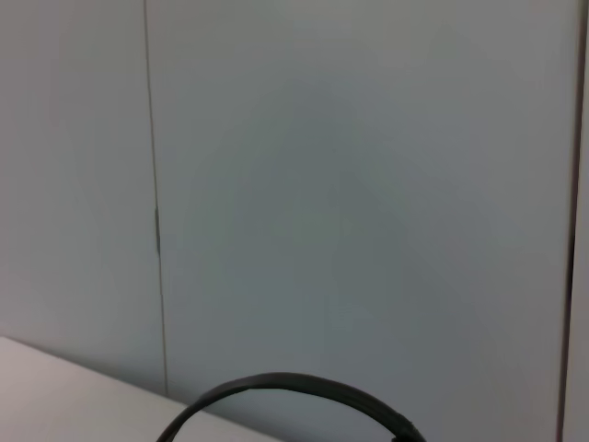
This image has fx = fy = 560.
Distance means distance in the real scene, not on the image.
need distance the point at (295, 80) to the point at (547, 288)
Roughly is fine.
26 cm
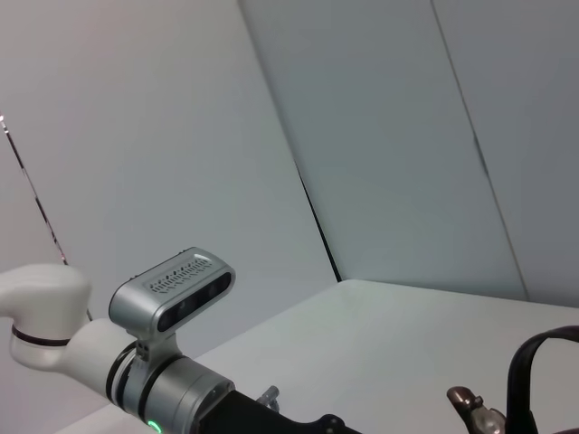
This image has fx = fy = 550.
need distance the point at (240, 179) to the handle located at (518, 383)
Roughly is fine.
71 cm
